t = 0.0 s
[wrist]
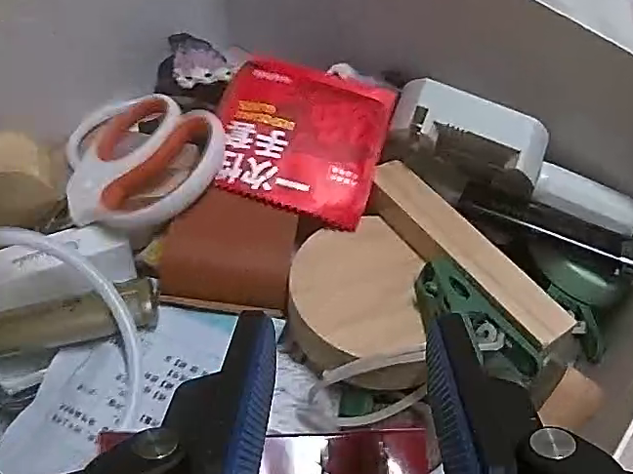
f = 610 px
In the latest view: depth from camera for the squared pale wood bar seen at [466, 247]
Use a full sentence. The estimated depth of the squared pale wood bar seen at [466, 247] from the camera is 20.3 cm.
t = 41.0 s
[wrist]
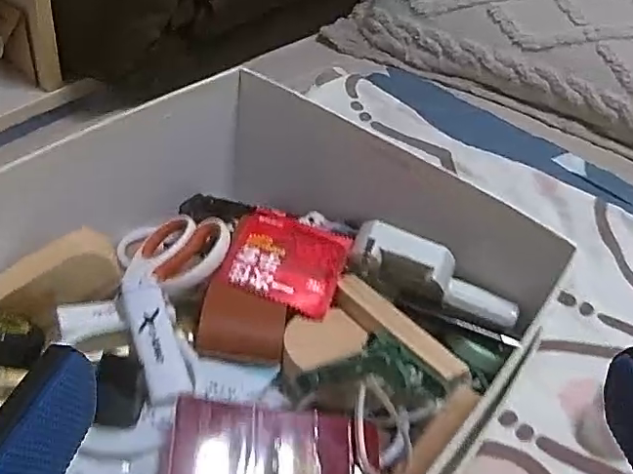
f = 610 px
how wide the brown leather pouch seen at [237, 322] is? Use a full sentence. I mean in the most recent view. From the image, the width of the brown leather pouch seen at [237, 322] is estimated at 4.5 cm.
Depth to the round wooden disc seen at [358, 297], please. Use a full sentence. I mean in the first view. As far as I can tell, the round wooden disc seen at [358, 297] is 19.5 cm from the camera.
